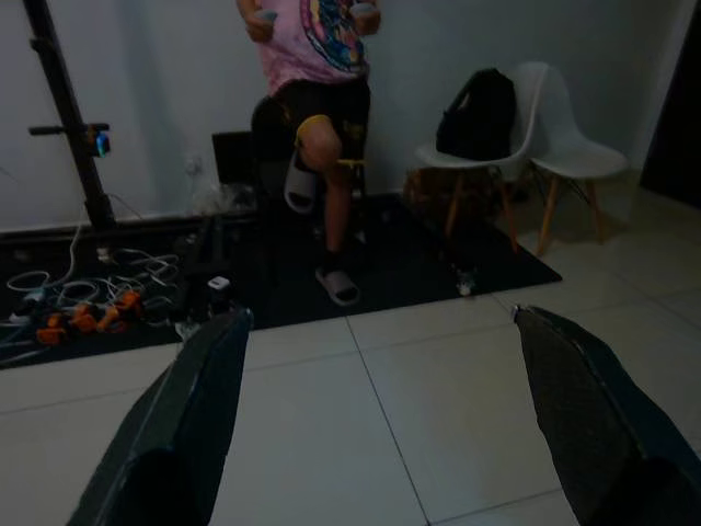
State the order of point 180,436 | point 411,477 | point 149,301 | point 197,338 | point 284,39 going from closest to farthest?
point 180,436 → point 197,338 → point 411,477 → point 284,39 → point 149,301

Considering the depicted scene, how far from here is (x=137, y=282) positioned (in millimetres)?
1581

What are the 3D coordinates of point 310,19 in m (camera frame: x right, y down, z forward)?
(-0.115, -0.648, 1.189)

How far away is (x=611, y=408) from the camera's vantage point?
71mm

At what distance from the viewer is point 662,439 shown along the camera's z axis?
0.214 ft

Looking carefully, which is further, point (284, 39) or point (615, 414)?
point (284, 39)

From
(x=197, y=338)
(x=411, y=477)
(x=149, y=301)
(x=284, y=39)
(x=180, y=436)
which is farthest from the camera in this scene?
(x=149, y=301)

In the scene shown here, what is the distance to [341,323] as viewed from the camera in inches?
55.75

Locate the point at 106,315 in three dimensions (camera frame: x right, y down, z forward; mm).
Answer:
(-767, 178, 1365)

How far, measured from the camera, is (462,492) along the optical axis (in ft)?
2.97

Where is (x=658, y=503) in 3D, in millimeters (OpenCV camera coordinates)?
(44, 35, 64)

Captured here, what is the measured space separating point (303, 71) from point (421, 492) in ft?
3.58

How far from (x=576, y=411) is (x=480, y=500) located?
37.76 inches

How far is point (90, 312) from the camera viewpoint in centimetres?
138.4

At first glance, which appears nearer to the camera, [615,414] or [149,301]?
[615,414]

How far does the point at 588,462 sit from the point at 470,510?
3.108 feet

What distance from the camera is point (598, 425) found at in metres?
0.07

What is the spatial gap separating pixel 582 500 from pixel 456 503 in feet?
3.10

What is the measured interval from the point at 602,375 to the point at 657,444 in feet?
0.05

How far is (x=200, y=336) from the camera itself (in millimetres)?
90

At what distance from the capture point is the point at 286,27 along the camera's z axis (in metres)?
1.19

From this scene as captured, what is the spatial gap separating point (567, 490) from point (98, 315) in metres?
1.58

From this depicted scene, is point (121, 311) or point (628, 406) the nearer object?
point (628, 406)
